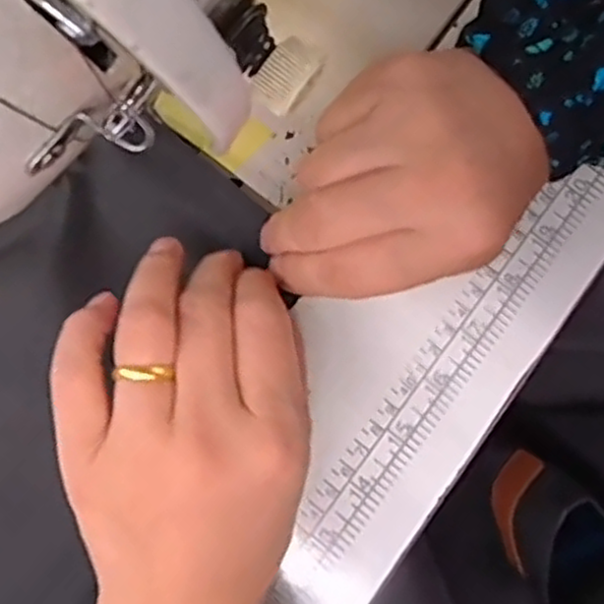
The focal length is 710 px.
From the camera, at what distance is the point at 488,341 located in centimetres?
31.0

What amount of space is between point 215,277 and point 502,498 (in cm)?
26.4

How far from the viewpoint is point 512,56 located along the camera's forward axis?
244 millimetres

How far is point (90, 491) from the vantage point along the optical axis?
0.792ft

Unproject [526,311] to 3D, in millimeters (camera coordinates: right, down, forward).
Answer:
(94, 1, 309)

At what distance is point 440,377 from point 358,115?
4.98 inches

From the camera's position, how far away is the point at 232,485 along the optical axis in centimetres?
23.3

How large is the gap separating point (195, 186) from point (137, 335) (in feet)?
0.269

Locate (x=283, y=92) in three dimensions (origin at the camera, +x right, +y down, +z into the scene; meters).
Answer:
(-0.004, -0.054, 0.177)

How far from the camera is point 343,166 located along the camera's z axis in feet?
0.768

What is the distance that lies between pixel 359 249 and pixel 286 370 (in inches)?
1.81

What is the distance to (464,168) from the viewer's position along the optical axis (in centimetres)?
21.9

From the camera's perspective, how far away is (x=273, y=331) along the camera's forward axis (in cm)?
24.5

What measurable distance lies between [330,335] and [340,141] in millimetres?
100

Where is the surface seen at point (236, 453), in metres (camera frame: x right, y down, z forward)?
(-0.020, 0.043, 0.230)

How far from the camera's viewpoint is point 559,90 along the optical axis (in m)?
0.241

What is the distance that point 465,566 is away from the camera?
1.511ft
